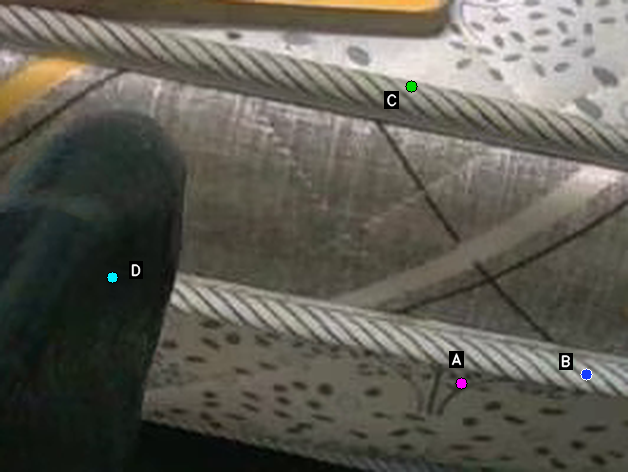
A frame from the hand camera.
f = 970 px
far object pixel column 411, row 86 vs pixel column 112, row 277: pixel column 411, row 86
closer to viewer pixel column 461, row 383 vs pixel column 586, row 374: pixel column 586, row 374
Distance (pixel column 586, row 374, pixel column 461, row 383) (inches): 2.1
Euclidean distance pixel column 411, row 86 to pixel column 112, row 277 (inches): 7.3
